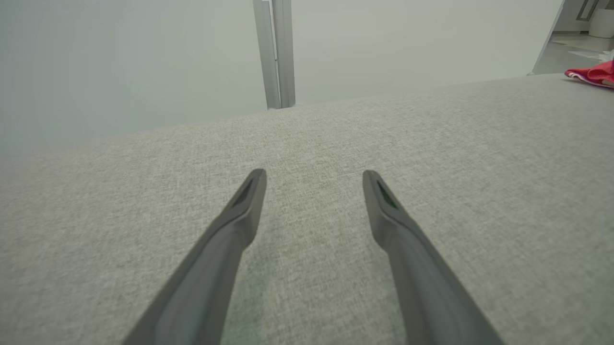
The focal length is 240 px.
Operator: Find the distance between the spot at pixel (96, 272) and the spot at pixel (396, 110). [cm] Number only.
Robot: 25.0
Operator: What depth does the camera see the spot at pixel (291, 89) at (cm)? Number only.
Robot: 57.7
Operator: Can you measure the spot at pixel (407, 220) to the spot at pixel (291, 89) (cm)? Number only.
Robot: 54.6
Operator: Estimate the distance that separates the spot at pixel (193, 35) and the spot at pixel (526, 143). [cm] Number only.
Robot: 52.9
